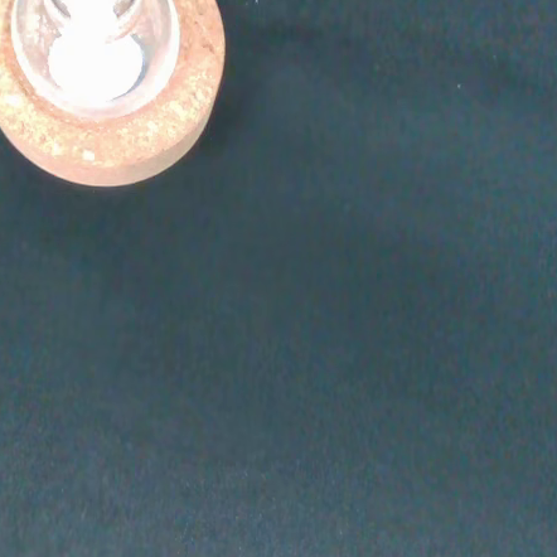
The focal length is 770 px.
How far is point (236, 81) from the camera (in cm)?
26.9
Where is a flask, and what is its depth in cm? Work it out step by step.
Location: (98, 32)
Edge pixels: (14, 47), (178, 47)
Apparent size = 178 - 14 = 164 px
Actual size ≈ 4.8 cm
Distance = focal length * actual size / apparent size = 770 * 4.8 / 164 = 22.5 cm
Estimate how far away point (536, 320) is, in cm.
27.2
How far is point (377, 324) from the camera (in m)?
0.266
